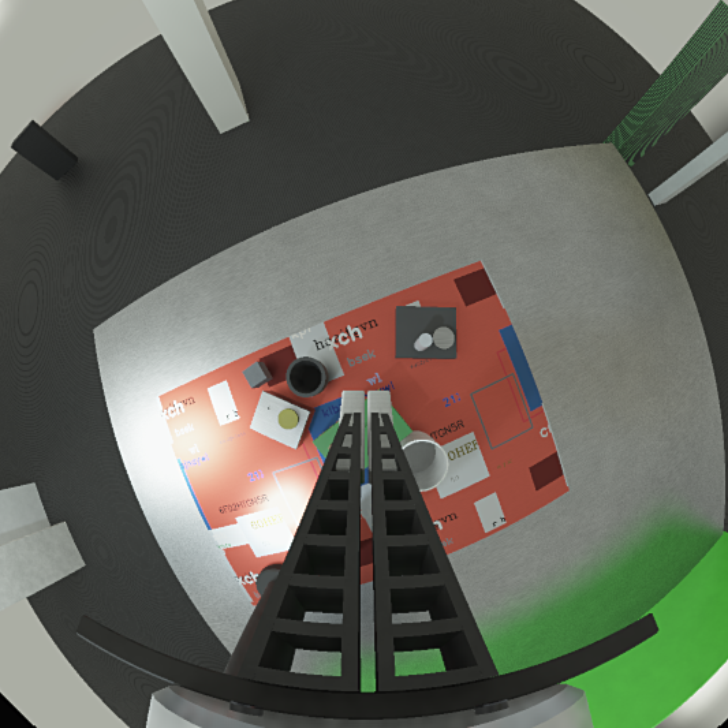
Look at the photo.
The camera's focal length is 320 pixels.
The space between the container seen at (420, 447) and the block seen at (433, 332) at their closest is 105 millimetres.
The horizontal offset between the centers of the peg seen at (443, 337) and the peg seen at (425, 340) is 33 millimetres.
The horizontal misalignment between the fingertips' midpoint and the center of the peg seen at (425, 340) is 86 millimetres.
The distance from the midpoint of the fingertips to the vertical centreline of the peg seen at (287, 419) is 126 millimetres.
